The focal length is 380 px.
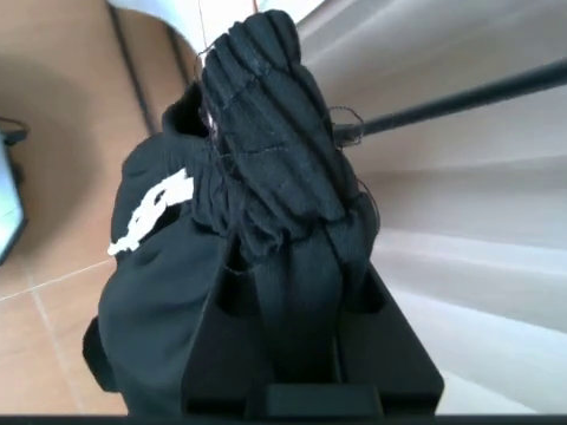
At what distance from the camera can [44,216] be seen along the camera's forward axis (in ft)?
3.42

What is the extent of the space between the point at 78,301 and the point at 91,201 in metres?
0.30

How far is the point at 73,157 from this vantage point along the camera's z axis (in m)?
1.08

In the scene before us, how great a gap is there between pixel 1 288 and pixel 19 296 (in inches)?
1.98

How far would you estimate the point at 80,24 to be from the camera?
108.4cm

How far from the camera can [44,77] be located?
103.8 centimetres

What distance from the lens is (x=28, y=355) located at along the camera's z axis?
1026 mm

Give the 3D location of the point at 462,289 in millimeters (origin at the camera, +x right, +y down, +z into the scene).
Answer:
(362, 157, 795)

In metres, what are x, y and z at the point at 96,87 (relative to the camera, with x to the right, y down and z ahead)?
(-0.570, -0.380, 1.111)

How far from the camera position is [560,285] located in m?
0.62

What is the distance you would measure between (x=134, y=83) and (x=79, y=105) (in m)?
0.18

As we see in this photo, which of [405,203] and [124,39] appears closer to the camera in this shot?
[405,203]

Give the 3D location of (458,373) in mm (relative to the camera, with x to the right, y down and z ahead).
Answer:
(393, 363, 877)

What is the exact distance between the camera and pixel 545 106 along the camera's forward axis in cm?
55.8

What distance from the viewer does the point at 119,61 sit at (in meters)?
1.14

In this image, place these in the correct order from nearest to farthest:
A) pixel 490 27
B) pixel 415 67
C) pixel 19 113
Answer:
pixel 490 27 → pixel 415 67 → pixel 19 113

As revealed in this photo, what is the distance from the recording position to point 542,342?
2.208 feet

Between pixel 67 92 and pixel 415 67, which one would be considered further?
pixel 67 92

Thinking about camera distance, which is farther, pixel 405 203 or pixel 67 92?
pixel 67 92

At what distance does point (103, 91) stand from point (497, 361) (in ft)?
4.04

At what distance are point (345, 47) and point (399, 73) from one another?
12.3 centimetres

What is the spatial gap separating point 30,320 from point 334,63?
1068mm

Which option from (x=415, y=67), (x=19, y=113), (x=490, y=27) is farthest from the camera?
(x=19, y=113)
